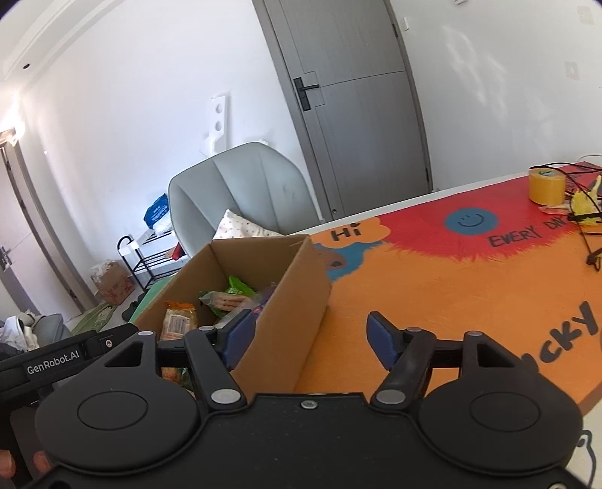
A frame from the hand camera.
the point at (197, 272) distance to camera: 34.3cm
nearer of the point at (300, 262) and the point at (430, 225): the point at (300, 262)
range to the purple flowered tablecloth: not in view
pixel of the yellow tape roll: (546, 186)
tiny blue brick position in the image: not visible
